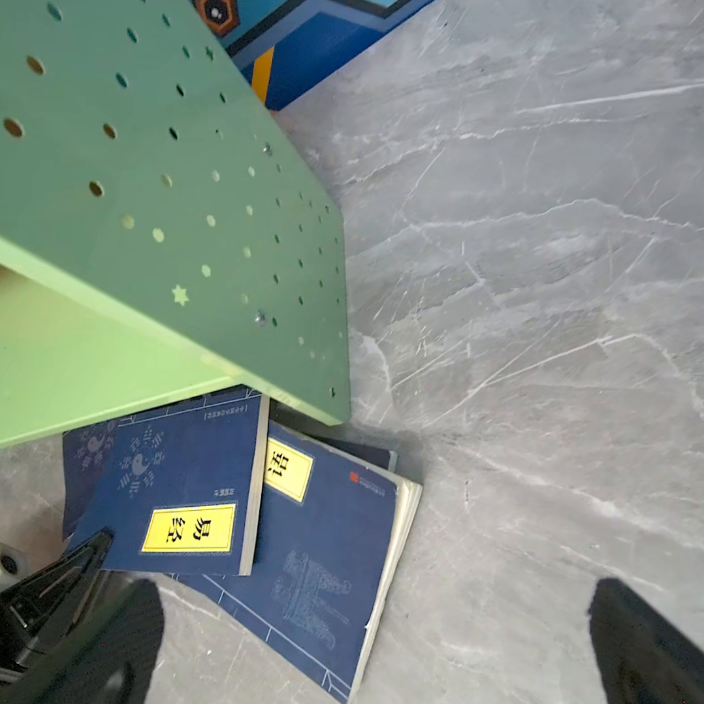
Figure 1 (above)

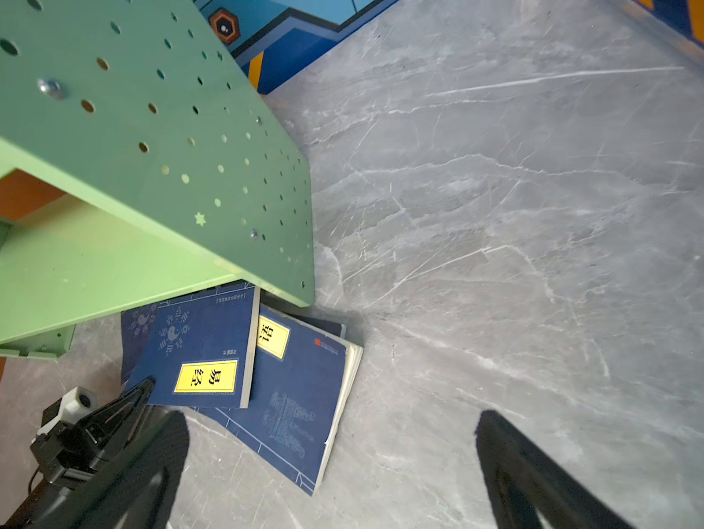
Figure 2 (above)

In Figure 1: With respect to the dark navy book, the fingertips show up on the right side of the frame.
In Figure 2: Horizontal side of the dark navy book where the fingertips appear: right
